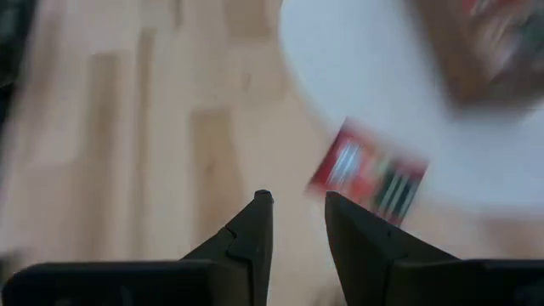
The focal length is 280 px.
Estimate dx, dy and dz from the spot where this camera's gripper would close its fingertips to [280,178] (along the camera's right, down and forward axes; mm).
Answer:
(-5, 0, 101)

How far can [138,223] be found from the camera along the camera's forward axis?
186 mm

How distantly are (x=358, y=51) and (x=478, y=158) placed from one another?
147mm

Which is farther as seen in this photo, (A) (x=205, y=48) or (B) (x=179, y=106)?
(A) (x=205, y=48)

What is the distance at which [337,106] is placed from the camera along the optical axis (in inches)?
9.69

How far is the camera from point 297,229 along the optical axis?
0.194 metres

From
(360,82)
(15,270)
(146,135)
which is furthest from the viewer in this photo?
(360,82)

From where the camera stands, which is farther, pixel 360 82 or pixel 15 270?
pixel 360 82

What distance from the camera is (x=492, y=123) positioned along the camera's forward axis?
0.253 m

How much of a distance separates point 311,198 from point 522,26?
0.786 feet

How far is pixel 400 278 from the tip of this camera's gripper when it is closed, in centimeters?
5.6

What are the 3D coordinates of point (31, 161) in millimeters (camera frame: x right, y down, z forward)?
(-175, 6, 199)

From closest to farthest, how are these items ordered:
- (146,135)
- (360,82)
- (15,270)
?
1. (15,270)
2. (146,135)
3. (360,82)

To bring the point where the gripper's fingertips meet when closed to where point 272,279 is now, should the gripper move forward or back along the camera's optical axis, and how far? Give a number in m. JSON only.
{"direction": "forward", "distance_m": 0.069}

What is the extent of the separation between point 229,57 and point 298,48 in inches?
2.74

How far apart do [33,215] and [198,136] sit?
12.0 cm

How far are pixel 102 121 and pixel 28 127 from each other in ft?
0.174

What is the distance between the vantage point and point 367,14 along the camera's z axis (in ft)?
1.010

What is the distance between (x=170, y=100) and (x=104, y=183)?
0.274 feet

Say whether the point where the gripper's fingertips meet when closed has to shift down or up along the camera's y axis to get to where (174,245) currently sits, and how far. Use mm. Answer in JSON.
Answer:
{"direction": "down", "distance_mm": 42}

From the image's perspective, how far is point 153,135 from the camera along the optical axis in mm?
218

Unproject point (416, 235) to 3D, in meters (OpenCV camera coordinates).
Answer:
(0.104, 0.059, 0.200)

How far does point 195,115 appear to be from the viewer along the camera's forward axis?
231 mm

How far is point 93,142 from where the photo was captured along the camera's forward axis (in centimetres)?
21.0

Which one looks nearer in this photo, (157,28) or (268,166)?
(268,166)

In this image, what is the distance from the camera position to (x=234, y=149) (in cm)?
21.9

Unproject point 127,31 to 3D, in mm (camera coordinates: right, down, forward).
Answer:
(-143, -119, 268)
